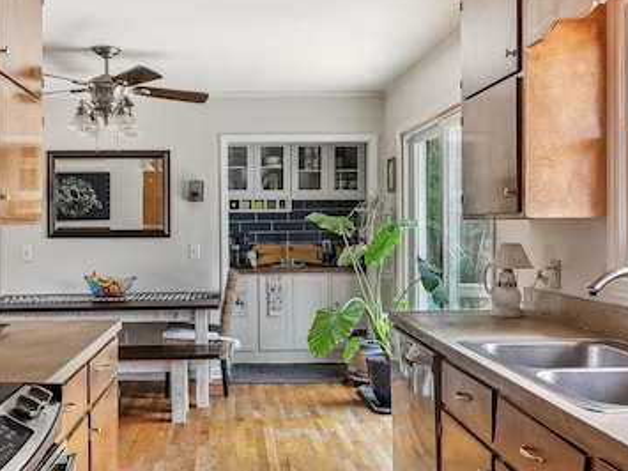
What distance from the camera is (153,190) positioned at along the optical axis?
5123mm

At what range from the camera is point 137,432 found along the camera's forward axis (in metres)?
3.76

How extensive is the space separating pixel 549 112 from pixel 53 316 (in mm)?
3372

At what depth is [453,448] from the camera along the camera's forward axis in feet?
6.85

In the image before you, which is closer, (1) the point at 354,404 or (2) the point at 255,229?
(1) the point at 354,404

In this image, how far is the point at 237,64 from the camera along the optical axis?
4.31 m

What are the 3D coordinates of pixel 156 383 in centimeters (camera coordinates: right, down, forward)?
(-124, 116, 488)

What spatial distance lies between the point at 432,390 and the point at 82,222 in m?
3.67

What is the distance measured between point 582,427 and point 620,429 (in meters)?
0.07

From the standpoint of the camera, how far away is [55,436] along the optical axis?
1.50 meters

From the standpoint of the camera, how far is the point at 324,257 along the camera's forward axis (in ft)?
20.2

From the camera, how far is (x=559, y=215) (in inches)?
88.6

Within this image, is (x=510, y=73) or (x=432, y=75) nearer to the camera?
(x=510, y=73)

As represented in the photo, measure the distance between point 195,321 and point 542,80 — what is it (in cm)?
286

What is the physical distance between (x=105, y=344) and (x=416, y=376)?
1.17m

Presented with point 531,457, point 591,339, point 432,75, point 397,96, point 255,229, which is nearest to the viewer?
point 531,457

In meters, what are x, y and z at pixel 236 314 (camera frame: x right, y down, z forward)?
(-0.68, 0.68, 5.39)

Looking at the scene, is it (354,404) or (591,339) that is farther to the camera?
(354,404)

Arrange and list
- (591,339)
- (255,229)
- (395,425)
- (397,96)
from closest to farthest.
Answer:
1. (591,339)
2. (395,425)
3. (397,96)
4. (255,229)

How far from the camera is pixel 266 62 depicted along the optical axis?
4.28 metres

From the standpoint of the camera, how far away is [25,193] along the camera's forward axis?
2377 millimetres

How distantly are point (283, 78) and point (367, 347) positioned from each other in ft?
7.12

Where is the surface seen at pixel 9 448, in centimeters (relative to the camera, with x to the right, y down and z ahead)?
(-58, 41, 116)
